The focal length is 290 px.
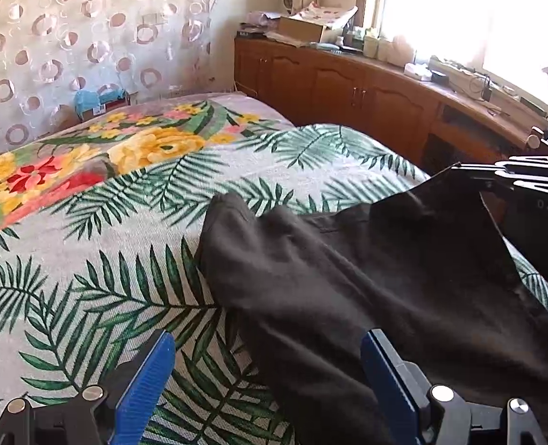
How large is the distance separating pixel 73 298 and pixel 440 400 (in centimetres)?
19.1

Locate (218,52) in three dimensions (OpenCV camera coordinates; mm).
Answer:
(-358, -1166, 1738)

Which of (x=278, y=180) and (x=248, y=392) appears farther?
(x=278, y=180)

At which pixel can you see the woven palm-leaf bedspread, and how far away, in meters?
[84, 283], 0.156 meters

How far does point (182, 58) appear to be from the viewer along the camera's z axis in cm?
160.5

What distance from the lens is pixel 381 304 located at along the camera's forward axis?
0.497 feet

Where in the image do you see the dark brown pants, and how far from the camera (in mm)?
(346, 283), 159 mm

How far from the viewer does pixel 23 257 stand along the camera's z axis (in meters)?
0.16

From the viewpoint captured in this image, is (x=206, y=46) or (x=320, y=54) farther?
(x=206, y=46)

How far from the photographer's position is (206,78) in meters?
1.78

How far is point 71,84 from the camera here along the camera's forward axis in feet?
4.23

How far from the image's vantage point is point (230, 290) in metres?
0.15

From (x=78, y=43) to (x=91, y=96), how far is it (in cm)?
35.9

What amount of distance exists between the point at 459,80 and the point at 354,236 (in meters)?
1.45

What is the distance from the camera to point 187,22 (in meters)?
1.47

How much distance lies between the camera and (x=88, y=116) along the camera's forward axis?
1360 mm

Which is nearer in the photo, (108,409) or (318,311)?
(108,409)

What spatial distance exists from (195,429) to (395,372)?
3.59 inches

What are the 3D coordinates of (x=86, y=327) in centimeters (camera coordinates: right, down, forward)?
(-10.6, 5.6, 13.4)
